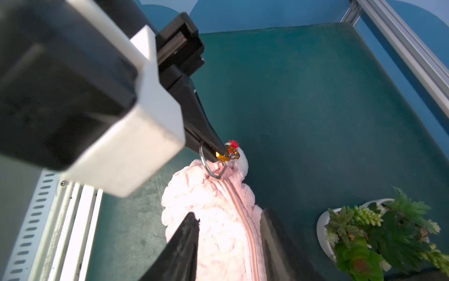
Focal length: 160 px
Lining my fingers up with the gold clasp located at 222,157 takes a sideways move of 8 millimeters left.
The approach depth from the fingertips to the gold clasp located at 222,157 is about 77 millimeters.
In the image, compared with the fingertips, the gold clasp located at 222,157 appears higher.
